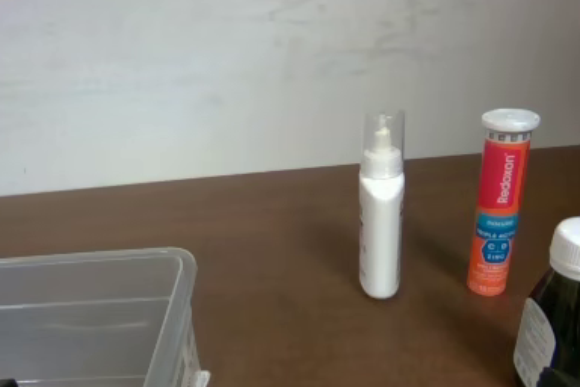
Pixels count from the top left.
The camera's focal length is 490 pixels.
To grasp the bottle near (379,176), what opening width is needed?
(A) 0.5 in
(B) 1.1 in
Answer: B
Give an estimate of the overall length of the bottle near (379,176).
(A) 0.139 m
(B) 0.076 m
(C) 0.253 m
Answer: A
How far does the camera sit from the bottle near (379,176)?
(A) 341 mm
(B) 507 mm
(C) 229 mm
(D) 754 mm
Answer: A
